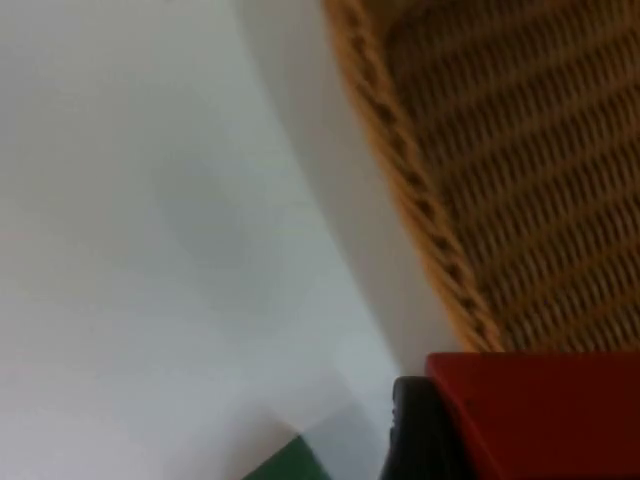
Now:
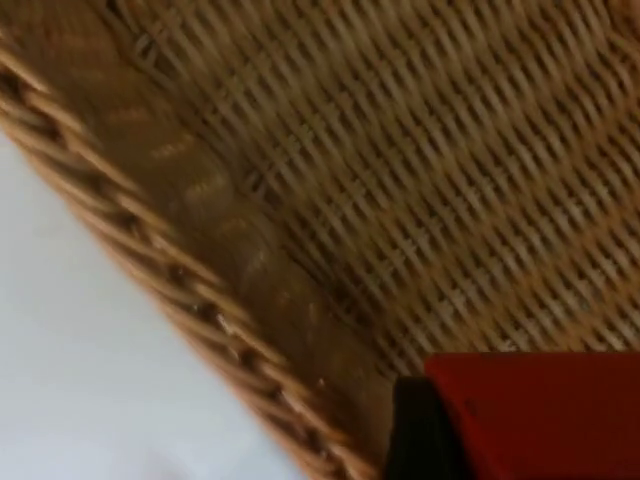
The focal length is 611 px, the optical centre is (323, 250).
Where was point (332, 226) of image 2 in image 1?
[489, 243]
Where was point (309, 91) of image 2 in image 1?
[493, 150]
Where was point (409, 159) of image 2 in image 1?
[548, 209]
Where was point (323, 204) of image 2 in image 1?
[486, 227]
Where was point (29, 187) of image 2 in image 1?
[296, 173]
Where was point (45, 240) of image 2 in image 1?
[297, 211]
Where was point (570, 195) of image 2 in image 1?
out of view
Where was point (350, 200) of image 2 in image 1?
[504, 228]
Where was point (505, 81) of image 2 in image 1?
[618, 172]
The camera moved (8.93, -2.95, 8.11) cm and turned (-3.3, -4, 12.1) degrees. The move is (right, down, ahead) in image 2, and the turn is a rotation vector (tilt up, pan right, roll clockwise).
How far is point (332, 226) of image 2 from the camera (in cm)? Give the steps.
In image 1: (489, 243)
Lens distortion: small
Without the rotation = (489, 243) rotated by (3.3, 4, -12.1) degrees = (527, 167)
Parallax in x = 527 − 332 = 195 px
Pixels from centre = 527 − 323 = 204 px
Depth = (focal length × move right − pixels from centre × move ahead) ÷ parallax = (611 × 8.93 − 204 × 8.11) ÷ 195 = (5456.23 − 1654.44) ÷ 195 = 3801.79 ÷ 195 = 19.5 cm
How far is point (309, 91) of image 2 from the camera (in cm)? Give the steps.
In image 1: (493, 150)
Lens distortion: small
Without the rotation = (493, 150) rotated by (3.3, 4, -12.1) degrees = (513, 72)
Parallax in x = 513 − 309 = 204 px
Pixels from centre = 513 − 323 = 190 px
Depth = (focal length × move right − pixels from centre × move ahead) ÷ parallax = (611 × 8.93 − 190 × 8.11) ÷ 204 = (5456.23 − 1540.9) ÷ 204 = 3915.33 ÷ 204 = 19.2 cm
